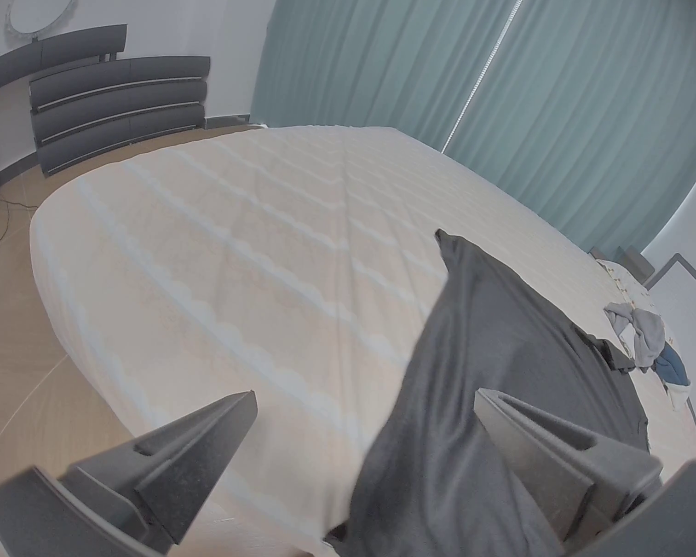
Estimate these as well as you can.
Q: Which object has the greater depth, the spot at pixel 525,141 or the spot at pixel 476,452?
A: The spot at pixel 525,141
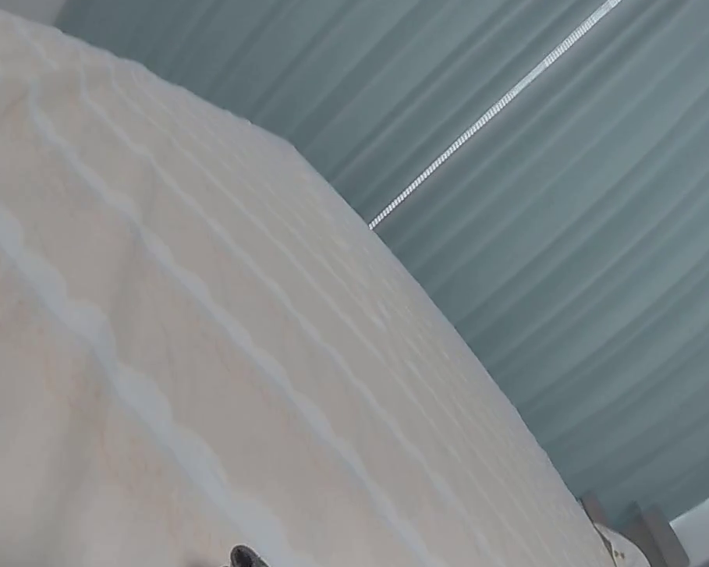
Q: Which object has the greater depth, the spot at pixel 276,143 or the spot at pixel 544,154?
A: The spot at pixel 544,154
